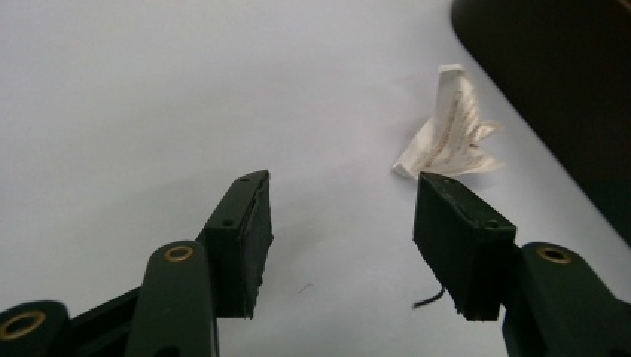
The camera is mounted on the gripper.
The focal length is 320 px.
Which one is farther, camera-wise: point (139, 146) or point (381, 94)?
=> Point (381, 94)
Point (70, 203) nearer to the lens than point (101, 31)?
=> Yes
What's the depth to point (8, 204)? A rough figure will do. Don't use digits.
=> Thirteen centimetres
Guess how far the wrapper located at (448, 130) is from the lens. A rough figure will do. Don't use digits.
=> Fourteen centimetres
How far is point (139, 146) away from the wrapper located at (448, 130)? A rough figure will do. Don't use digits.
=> Fourteen centimetres
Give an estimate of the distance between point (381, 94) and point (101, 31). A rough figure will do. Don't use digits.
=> Fifteen centimetres
